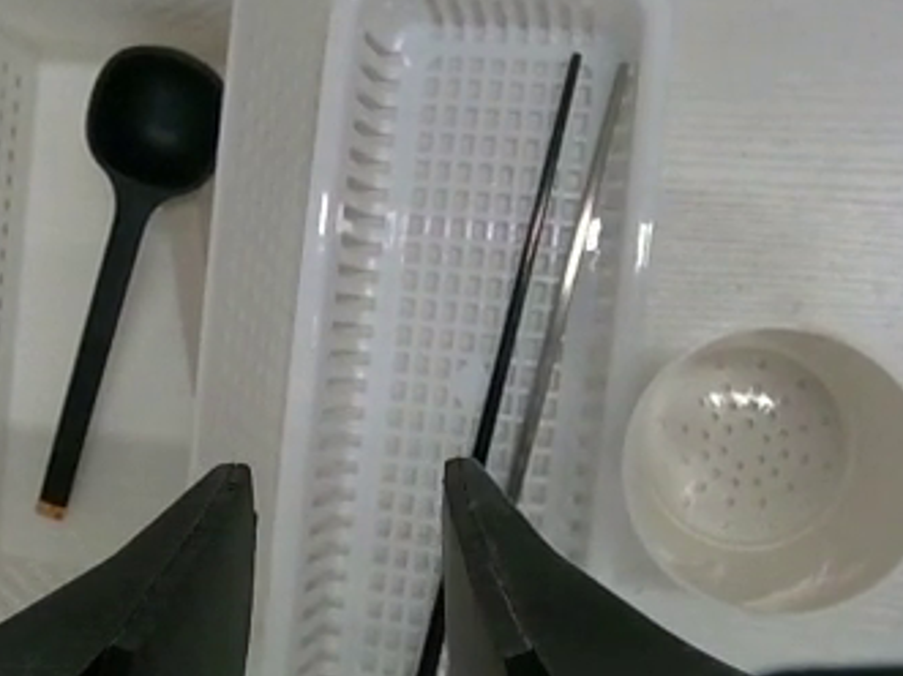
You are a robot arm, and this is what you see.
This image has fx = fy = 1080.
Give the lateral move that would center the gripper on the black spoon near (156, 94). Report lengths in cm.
6.7 centimetres to the left

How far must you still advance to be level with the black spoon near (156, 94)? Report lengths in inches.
Approx. 8.0 inches

